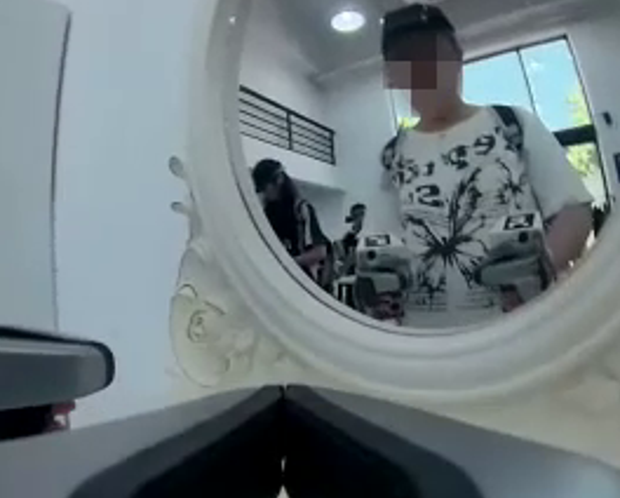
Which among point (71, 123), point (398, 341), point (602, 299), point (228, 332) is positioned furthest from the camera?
point (71, 123)

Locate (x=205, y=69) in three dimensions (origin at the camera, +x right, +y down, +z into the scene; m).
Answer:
(-0.141, -0.243, 0.431)

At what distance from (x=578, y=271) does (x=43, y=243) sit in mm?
1161

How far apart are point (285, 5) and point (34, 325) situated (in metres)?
1.031

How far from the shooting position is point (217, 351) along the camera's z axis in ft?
1.374

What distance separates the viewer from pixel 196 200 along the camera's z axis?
0.443 metres

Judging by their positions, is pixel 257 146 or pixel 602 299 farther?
pixel 257 146

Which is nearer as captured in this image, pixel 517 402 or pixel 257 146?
pixel 517 402

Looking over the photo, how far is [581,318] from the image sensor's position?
0.723 ft

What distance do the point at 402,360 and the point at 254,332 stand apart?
17.0 centimetres

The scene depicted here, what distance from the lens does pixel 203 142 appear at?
440mm

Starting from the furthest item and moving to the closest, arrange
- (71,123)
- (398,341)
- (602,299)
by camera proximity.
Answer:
1. (71,123)
2. (398,341)
3. (602,299)

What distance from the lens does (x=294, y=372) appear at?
366 mm

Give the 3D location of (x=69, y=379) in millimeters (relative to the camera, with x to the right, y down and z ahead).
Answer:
(-113, 66, 146)

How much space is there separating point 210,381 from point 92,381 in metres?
0.290

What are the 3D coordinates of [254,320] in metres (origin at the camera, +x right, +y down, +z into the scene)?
(-0.060, 0.080, 0.389)

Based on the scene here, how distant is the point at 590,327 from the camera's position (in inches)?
8.54

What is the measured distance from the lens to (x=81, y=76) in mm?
739

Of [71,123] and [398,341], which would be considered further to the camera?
[71,123]

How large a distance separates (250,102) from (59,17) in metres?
1.009

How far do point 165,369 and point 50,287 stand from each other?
669 mm

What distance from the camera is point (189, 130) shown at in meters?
0.450

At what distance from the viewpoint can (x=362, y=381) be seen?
0.312 metres
